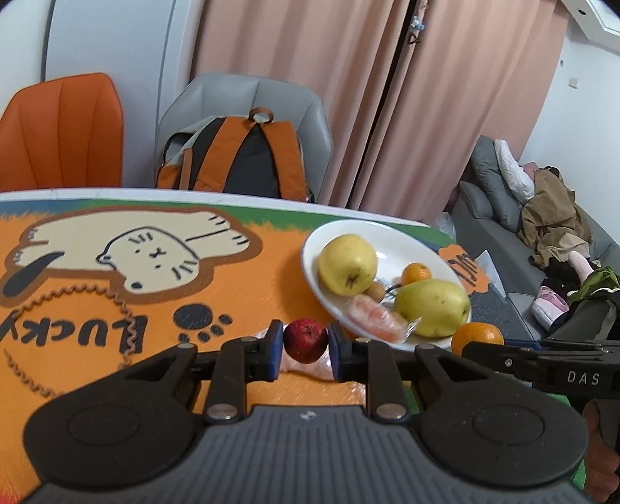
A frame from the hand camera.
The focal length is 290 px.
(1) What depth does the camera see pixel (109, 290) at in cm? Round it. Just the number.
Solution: 24
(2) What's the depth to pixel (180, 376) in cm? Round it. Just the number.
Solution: 7
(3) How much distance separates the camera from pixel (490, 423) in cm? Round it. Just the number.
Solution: 5
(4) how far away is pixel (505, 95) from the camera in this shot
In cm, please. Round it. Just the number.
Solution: 146
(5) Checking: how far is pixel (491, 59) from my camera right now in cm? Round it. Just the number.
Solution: 124
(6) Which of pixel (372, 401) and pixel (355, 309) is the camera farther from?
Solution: pixel (355, 309)
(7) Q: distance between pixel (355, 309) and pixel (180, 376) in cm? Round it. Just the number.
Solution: 20
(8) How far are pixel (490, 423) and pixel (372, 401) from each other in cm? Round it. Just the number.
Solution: 3
